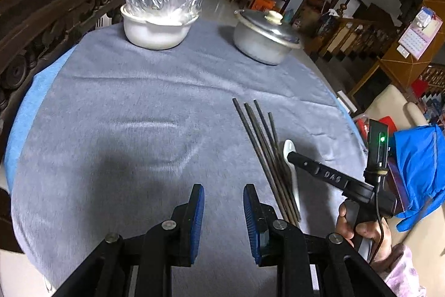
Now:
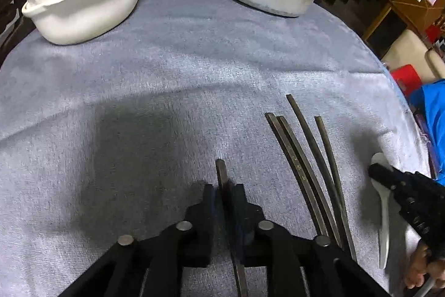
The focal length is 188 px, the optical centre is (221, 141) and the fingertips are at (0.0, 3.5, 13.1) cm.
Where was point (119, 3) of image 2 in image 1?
[179, 36]
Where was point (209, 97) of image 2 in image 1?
[216, 92]
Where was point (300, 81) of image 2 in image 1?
[263, 96]
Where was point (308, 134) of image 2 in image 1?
[262, 118]
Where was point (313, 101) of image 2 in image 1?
[269, 106]
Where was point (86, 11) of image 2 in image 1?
[163, 34]
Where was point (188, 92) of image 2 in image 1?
[207, 87]
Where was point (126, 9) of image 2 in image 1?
[180, 40]
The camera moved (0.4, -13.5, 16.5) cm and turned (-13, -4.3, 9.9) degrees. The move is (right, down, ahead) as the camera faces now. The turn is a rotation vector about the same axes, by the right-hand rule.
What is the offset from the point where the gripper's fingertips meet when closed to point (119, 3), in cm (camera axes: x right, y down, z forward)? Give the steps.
Match in image 1: (179, 36)
Lens distortion: too large to triangulate
Depth by eye ≈ 15.3 cm
Right of the camera ≈ -12.2 cm
Down from the camera ≈ -16.4 cm
Offset = (right, down, depth) − fingertips = (-12.2, -16.4, 15.3) − (0.0, 3.5, 13.1) = (-12.2, -19.9, 2.2) cm
Between the fingers? no
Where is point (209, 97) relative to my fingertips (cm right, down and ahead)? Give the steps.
Match in image 1: (216, 92)
Lens distortion: small
Corrected for the turn = (216, 92) rotated by (13, 4.3, -9.9) degrees = (217, 43)
Parallax in y = 43 − 97 = -54 px
Pixels from centre = 43 − 141 = -98 px
Depth = (focal length × move down − pixels from centre × move ahead) ÷ parallax = (188 × (-13.5) − (-98) × 16.5) ÷ (-54) = (-2538 − (-1617)) ÷ (-54) = -921 ÷ (-54) = 17.1 cm
Right of the camera = (x − centre x) × depth ÷ focal length = (209 − 221) × 17.1 ÷ 188 = -1.1 cm
Down from the camera = (y − centre y) × depth ÷ focal length = (97 − 141) × 17.1 ÷ 188 = -4.0 cm
Offset = (right, down, depth) − fingertips = (-1.1, -4.0, 17.1) − (0.0, 3.5, 13.1) = (-1.1, -7.5, 4.0) cm
Between the fingers? no
